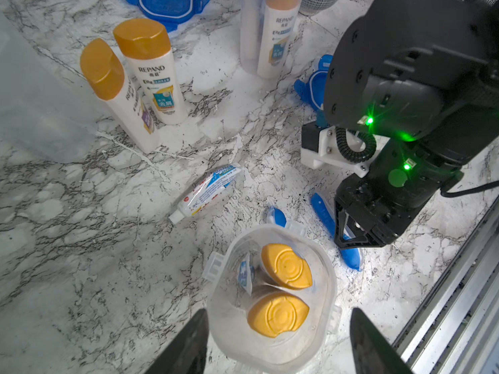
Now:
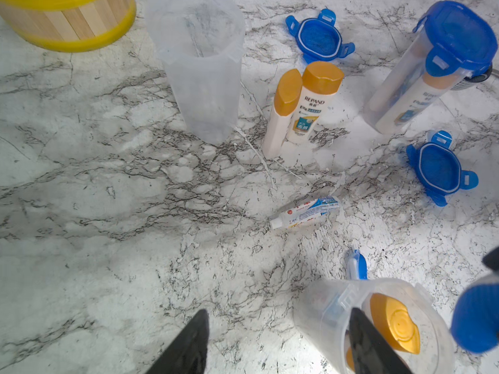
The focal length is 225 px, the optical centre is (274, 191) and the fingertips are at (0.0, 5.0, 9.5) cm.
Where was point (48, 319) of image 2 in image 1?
out of view
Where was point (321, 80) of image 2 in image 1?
[138, 42]
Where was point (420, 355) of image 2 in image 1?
[314, 285]
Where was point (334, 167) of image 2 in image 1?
[226, 132]
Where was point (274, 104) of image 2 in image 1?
[92, 89]
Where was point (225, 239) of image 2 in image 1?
[126, 257]
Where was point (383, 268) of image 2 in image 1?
[305, 211]
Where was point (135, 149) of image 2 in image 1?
out of view
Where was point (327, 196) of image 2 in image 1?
[225, 166]
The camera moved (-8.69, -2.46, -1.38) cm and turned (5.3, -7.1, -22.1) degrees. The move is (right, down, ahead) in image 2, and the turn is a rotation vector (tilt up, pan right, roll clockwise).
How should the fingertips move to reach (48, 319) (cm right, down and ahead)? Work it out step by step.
Match in image 1: out of view, so can't triangulate
Estimated depth ≈ 21.6 cm
Right of the camera ≈ -21.9 cm
Down from the camera ≈ 11.5 cm
From the fingertips = (right, down, depth) - fingertips = (-21.9, 11.5, 21.6) - (0.0, 5.0, 9.5) = (-21.9, 6.5, 12.1) cm
Between the fingers? no
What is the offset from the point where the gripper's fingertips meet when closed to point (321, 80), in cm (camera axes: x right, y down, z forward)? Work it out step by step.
Match in image 1: (138, 42)
Lens distortion: small
Without the rotation = (138, 42) rotated by (-5.3, 7.1, 22.1) degrees = (233, 46)
Disparity in x = 233 - 321 = -88 px
Pixels from centre = 233 - 274 = -41 px
Depth = (focal length · move right - pixels from centre · move ahead) / disparity = (225 · (-8.69) - (-41) · (-1.38)) / (-88) = (-1955.25 - 56.58) / (-88) = -2011.83 / (-88) = 22.9 cm
Right of the camera ≈ 4.8 cm
Down from the camera ≈ -10.7 cm
From the fingertips = (right, down, depth) - fingertips = (4.8, -10.7, 22.9) - (0.0, 5.0, 9.5) = (4.8, -15.7, 13.4) cm
Between the fingers? no
